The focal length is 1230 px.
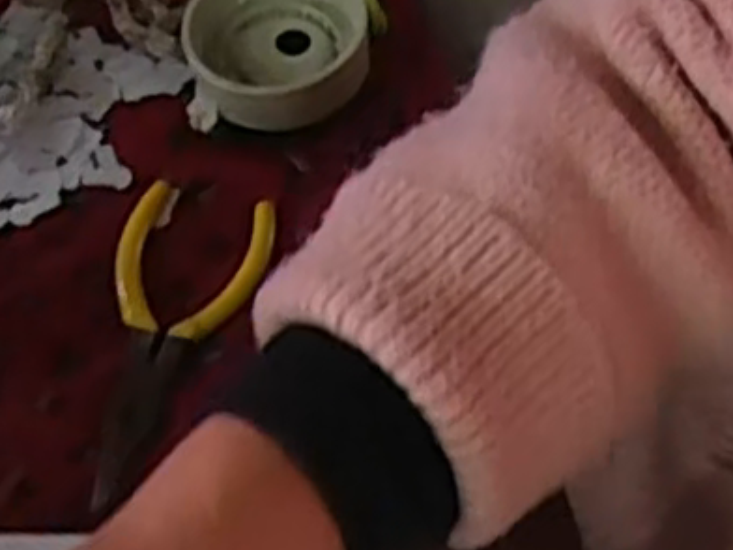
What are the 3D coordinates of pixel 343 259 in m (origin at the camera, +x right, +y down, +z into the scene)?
(-0.006, -0.004, 0.295)

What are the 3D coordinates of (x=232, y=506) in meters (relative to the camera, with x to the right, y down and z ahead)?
(-0.028, 0.048, 0.258)

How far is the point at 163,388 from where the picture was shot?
1.306 feet

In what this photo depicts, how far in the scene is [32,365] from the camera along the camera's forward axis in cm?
40.4

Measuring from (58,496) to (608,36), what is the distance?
8.24 inches

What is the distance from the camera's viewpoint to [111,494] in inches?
14.66

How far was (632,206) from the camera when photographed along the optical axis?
31.0 cm

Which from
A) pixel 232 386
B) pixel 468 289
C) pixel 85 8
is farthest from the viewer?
pixel 85 8

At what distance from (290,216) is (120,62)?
0.314 ft

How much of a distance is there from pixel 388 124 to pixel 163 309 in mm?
106

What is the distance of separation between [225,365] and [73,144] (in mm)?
107

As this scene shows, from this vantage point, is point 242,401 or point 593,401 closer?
point 593,401

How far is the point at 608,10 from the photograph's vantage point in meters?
0.333

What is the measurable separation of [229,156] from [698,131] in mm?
187

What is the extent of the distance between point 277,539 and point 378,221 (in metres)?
0.083

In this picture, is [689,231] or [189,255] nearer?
[689,231]

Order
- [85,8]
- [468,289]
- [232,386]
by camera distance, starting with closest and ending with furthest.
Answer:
[468,289] < [232,386] < [85,8]

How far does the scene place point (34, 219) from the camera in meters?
0.433

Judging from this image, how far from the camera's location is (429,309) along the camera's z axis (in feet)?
0.932

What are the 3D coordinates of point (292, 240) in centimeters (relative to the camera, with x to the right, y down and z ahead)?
(-2.7, -1.3, 44.6)

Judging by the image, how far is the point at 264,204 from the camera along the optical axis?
0.435 metres

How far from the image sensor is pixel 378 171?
32.3 cm

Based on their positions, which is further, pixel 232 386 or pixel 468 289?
pixel 232 386
